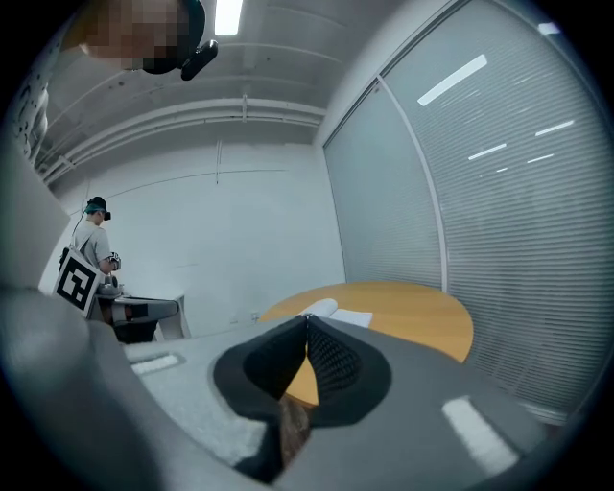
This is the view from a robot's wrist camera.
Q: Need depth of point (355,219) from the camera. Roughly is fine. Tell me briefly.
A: It's 1.4 metres away.
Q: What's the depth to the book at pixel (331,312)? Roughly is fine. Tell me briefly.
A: Depth: 0.6 metres.
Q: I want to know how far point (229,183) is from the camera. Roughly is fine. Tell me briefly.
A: Roughly 1.6 metres.
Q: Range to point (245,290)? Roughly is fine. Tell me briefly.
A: It's roughly 1.6 metres from the lens.
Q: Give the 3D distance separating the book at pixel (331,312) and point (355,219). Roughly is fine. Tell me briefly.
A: Just about 1.0 metres.
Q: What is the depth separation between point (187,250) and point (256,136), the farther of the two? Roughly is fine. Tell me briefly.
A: by 0.4 metres
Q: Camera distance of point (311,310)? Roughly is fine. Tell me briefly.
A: Its depth is about 0.6 metres.
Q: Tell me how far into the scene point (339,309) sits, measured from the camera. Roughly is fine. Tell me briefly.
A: 0.7 metres from the camera.
